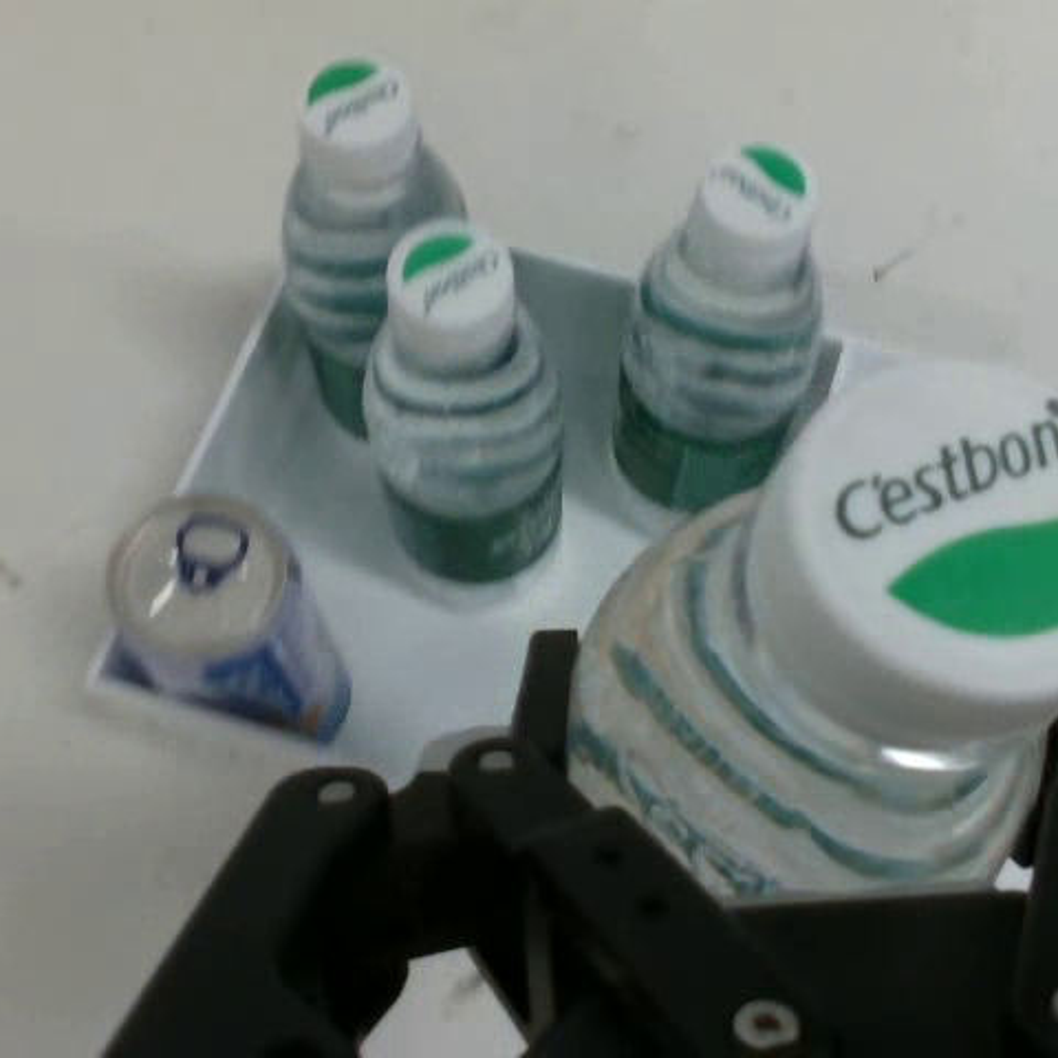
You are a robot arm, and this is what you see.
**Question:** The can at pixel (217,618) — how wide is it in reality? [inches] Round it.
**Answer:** Approx. 2 in

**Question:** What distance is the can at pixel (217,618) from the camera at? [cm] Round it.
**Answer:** Approx. 36 cm

